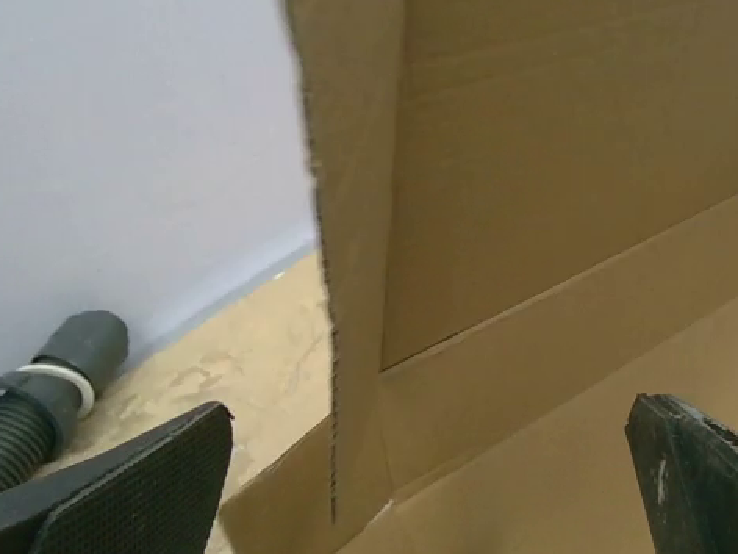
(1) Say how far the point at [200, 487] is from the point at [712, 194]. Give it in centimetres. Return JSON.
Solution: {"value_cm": 23.0}
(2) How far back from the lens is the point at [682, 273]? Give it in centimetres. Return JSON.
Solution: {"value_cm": 27.8}
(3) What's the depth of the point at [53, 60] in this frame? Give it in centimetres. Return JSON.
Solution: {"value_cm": 50.2}
